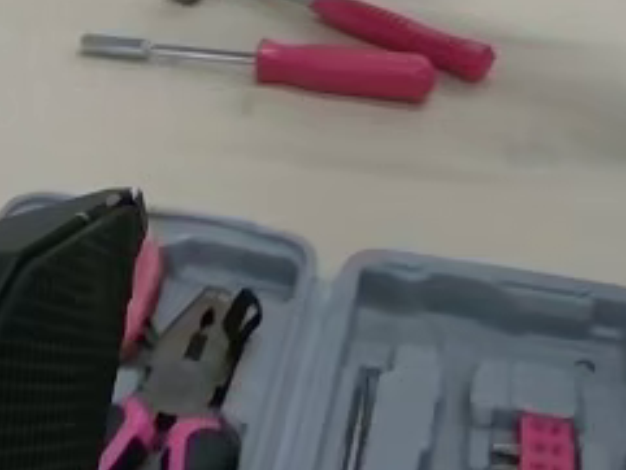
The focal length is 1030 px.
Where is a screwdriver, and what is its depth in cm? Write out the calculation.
Location: (323, 68)
Edges: (82, 40), (433, 81)
Span in the image = √((433 − 82)² + (81 − 40)²) = 353 px
Physical span ≈ 17.3 cm
Distance from the camera = focal length × physical span ÷ span in the image = 1030 × 17.3 ÷ 353 = 50.5 cm
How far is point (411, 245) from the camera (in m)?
0.410
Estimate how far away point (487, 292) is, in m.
0.362
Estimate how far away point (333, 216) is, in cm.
42.1
